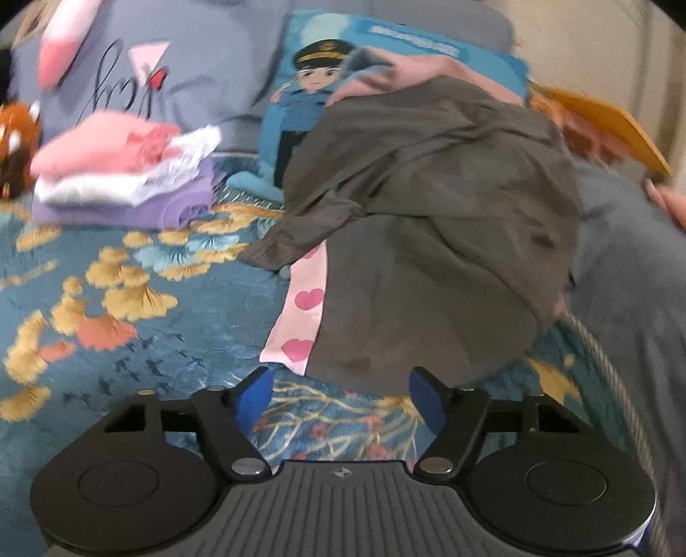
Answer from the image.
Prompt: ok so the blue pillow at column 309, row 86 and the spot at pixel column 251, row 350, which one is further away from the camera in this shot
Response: blue pillow at column 309, row 86

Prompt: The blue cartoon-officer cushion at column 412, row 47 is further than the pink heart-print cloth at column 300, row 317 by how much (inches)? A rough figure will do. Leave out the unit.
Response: 5

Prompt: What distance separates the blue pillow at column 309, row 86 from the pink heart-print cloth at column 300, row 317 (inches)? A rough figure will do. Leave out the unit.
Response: 13

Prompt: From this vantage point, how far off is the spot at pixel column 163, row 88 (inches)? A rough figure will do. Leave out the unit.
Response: 17

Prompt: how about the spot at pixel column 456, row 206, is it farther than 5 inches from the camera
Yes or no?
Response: yes

